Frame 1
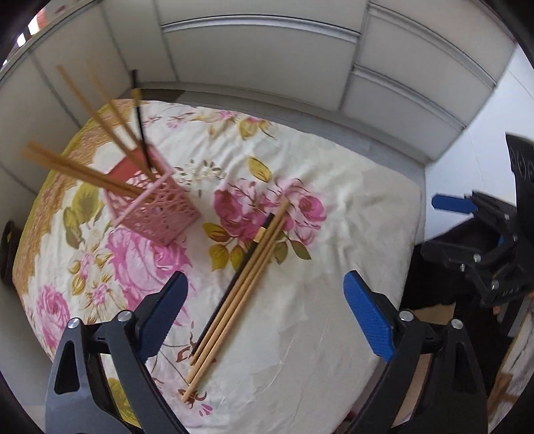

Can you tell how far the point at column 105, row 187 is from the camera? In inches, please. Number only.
6.4
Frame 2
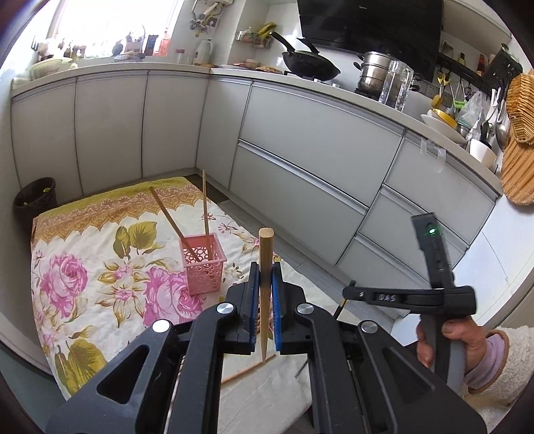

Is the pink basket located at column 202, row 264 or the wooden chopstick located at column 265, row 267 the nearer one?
wooden chopstick
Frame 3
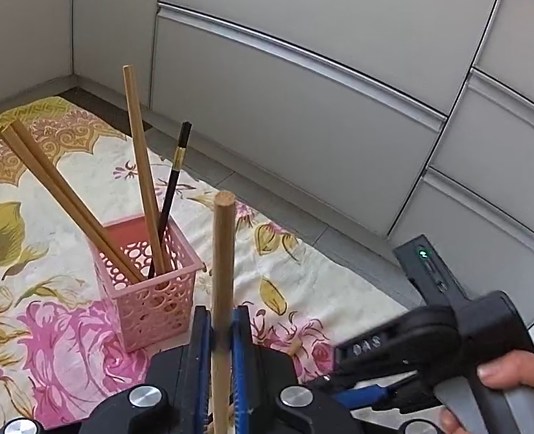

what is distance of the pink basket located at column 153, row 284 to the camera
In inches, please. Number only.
11.3
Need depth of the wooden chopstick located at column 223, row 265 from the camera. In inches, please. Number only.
4.8
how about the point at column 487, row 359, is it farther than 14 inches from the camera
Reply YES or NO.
NO.
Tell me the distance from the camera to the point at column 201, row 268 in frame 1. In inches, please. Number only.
9.2
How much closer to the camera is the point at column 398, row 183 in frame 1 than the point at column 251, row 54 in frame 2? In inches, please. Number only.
40.8
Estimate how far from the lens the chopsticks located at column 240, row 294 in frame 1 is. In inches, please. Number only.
8.6
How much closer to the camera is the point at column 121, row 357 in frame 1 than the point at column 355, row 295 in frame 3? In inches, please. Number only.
16.0
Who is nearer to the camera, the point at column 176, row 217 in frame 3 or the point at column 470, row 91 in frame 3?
point at column 176, row 217 in frame 3
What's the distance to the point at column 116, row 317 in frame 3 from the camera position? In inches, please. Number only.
11.9
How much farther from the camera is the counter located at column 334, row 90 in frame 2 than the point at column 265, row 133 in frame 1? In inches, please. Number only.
12.4
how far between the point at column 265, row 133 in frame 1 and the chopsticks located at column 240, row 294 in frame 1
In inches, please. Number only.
9.3
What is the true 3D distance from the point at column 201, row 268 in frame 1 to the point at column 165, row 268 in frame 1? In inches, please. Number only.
2.0
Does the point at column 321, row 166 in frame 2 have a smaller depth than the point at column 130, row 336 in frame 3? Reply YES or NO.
NO.
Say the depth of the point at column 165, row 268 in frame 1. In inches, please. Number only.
9.2
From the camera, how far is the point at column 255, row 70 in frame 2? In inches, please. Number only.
46.9
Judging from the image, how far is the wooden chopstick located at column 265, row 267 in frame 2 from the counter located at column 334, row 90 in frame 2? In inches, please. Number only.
29.3
